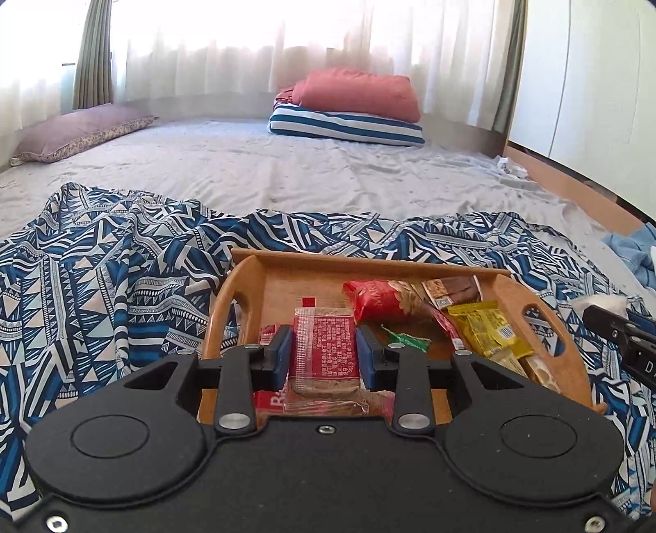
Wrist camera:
> So how far away from us is the blue patterned cloth located at column 102, row 279 in this picture in centimetres? Format: JSON
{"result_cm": 27}
> Which one is deeper in the image, the red bag located at column 381, row 301 or the red-labelled cracker packet located at column 325, row 349? Format: JSON
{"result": "red bag"}
> If you measured straight from the red bag located at column 381, row 301 to the wooden tray located at column 567, row 352 with a ruler, what would you get in centimetres? Format: JSON
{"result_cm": 22}
> In three-dimensional space, how far apart are the spot at column 366, row 64 and the purple pillow located at column 82, row 129 in centimetres? Format: JSON
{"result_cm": 136}
> What's farther from the viewpoint: the grey bed sheet located at column 286, row 172 or the wooden tray located at column 567, row 352? Format: JSON
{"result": "grey bed sheet"}
> How far off is the spot at column 394, row 193 from whoever took this picture in centimetres? Format: JSON
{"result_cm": 66}
> At what distance from the camera does the purple pillow located at column 82, row 129 appear in centimetres? Format: JSON
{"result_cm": 86}
